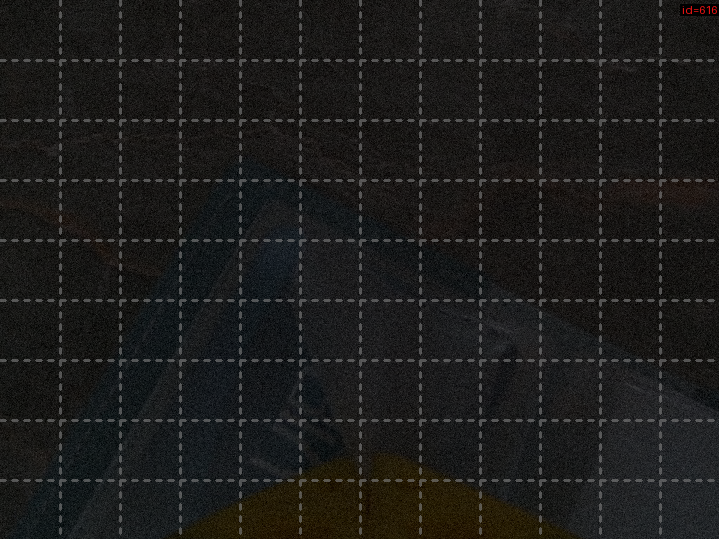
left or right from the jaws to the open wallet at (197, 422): Left.
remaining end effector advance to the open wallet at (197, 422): 0.015 metres.
